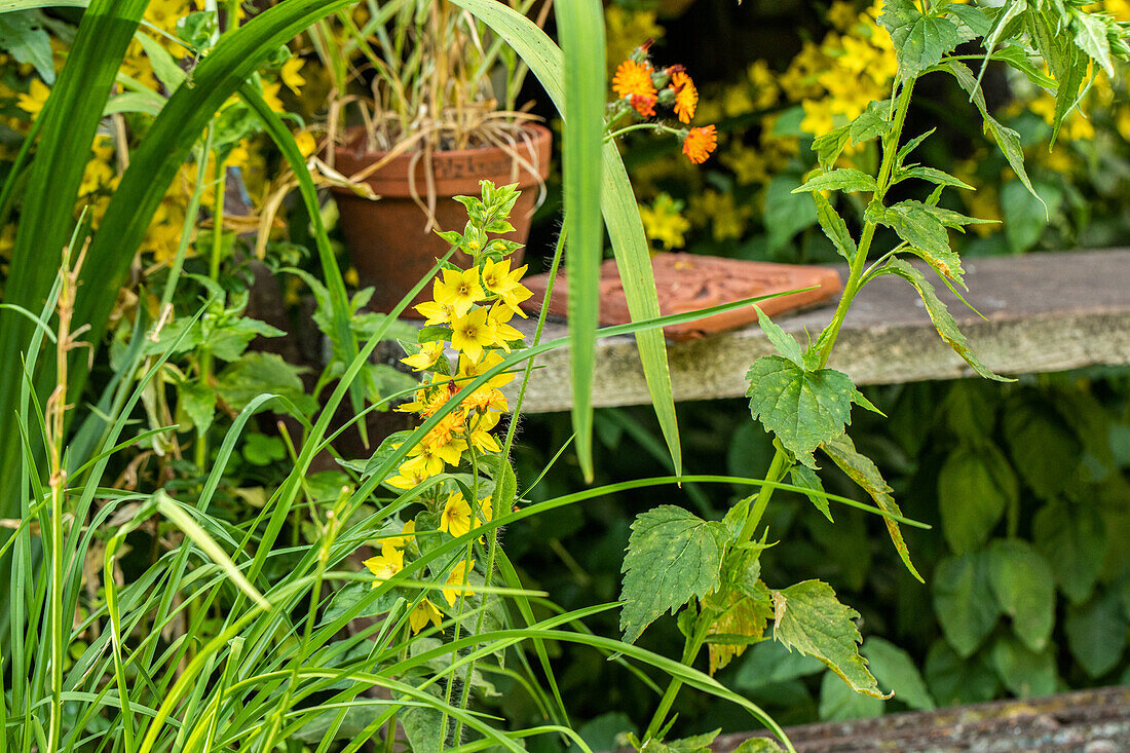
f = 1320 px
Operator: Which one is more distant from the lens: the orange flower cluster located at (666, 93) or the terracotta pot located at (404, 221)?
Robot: Farther: the terracotta pot
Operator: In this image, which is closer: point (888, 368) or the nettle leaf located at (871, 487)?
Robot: the nettle leaf located at (871, 487)
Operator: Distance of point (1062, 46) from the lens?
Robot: It's roughly 58.2 centimeters from the lens.
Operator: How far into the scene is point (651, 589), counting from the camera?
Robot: Depth: 65.7 centimeters.
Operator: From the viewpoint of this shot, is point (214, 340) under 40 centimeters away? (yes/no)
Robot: no
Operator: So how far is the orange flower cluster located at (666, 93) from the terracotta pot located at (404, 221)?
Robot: roughly 37.0 centimeters
